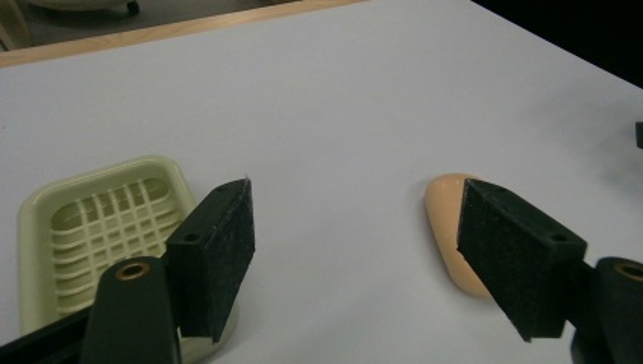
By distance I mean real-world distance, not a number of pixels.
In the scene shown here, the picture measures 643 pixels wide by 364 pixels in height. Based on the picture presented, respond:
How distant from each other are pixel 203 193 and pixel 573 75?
0.445m

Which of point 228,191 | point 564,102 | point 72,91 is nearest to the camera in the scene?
point 228,191

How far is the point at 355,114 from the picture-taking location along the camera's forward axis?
30.5 centimetres

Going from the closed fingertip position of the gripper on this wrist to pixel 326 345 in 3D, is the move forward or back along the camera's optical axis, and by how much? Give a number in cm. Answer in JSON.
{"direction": "forward", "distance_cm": 6.4}

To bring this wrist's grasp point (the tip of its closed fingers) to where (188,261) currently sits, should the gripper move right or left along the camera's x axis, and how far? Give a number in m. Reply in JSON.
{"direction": "left", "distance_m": 0.037}

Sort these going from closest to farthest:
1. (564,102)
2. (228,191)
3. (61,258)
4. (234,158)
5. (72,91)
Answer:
(228,191) < (61,258) < (234,158) < (72,91) < (564,102)

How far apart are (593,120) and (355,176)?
272 mm

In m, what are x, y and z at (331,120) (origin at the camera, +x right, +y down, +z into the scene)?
(0.010, -0.055, 0.296)

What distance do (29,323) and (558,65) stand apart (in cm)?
54.2

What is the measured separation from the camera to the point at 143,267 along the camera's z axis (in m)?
0.066

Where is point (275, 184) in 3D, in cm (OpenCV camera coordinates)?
(-3.3, 0.2, 24.4)

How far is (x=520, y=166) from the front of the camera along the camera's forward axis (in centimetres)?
28.1

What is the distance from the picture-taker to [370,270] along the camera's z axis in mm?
206

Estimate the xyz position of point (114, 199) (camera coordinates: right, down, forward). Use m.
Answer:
(-0.128, 0.011, 0.202)

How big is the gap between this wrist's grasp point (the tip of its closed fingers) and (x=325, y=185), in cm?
13.5

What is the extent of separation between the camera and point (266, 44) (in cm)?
37.2

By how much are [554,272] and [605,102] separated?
413 millimetres

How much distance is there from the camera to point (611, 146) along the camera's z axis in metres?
0.311

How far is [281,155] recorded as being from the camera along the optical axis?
263 mm

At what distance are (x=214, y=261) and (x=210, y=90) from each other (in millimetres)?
272

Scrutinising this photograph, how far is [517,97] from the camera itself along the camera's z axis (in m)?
0.350

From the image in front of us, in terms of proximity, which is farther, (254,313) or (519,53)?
(519,53)

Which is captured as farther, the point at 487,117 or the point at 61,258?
the point at 487,117

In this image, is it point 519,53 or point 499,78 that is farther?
point 519,53

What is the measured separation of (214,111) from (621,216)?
1.121 feet

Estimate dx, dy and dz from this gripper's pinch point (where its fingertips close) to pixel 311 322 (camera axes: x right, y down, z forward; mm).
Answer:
(-15, 72, 71)

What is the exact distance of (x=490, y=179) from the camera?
26.7 cm
